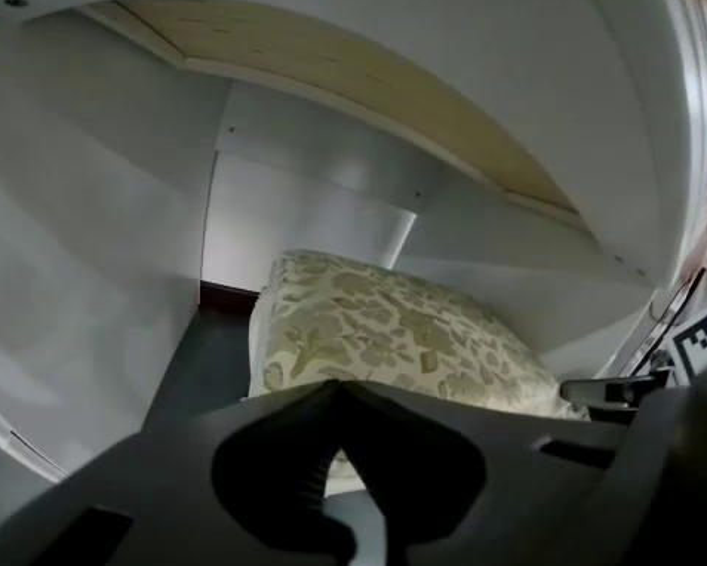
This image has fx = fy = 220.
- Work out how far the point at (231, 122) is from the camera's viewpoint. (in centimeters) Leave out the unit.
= 42.2
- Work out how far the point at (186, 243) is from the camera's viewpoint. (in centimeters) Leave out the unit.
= 43.3
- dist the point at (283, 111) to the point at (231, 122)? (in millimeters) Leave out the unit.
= 129
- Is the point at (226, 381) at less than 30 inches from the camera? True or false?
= true
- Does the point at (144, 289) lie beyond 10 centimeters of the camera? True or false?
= true
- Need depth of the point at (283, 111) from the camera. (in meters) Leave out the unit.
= 0.442
